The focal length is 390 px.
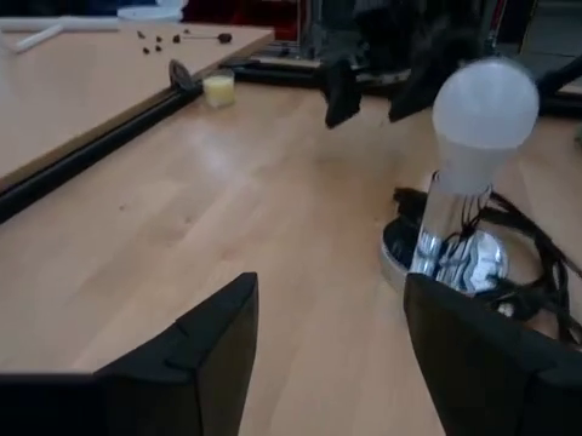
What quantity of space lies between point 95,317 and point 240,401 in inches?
9.27

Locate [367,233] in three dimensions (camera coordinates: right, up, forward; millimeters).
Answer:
(72, -14, 367)

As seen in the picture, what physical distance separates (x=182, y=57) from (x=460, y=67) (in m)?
0.58

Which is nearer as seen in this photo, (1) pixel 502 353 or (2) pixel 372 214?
(1) pixel 502 353

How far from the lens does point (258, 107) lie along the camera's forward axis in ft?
1.97

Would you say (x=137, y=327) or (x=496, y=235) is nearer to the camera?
(x=137, y=327)

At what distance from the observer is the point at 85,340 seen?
26.5 centimetres

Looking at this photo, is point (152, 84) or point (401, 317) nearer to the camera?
point (401, 317)

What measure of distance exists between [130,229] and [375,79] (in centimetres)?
31.3

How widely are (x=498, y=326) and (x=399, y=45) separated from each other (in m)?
0.41

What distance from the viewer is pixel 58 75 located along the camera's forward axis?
2.263 ft

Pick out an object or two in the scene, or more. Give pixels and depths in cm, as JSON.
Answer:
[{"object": "bulb", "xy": [486, 108], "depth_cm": 23.6}]

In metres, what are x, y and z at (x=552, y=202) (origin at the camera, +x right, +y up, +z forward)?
(0.274, 0.016, 0.406)

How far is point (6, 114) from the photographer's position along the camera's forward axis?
545 millimetres

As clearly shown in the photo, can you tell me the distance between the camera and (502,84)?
0.23 metres

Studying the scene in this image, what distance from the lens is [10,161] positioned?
1.420 feet

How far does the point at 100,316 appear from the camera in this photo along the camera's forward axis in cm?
28.2

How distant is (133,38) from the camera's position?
3.006 ft
